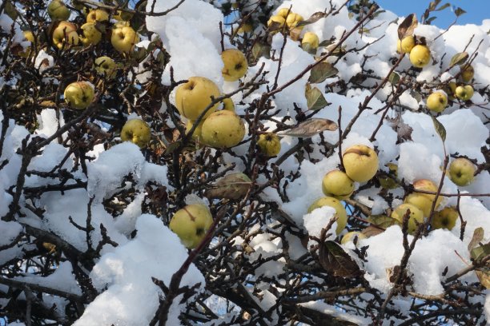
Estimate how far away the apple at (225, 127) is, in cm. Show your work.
Endpoints: (201, 129), (245, 129)
True span ≈ 16.7 cm
Span in pixels = 245 - 201 = 44 px
Focal length ≈ 480 px
Depth = focal length * true span / span in pixels = 480 * 16.7 / 44 = 182.2 cm
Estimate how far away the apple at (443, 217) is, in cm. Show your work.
Endpoints: (432, 219), (457, 218)
True span ≈ 11.4 cm
Span in pixels = sqrt((457 - 432)^2 + (219 - 218)^2) = 25 px
Depth = focal length * true span / span in pixels = 480 * 11.4 / 25 = 218.9 cm
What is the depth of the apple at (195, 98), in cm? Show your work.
Endpoints: (175, 94), (221, 94)
True span ≈ 18.2 cm
Span in pixels = 221 - 175 = 46 px
Depth = focal length * true span / span in pixels = 480 * 18.2 / 46 = 189.9 cm
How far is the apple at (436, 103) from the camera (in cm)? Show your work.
Endpoints: (437, 90), (437, 113)
True span ≈ 19.1 cm
Span in pixels = 113 - 90 = 23 px
Depth = focal length * true span / span in pixels = 480 * 19.1 / 23 = 398.6 cm
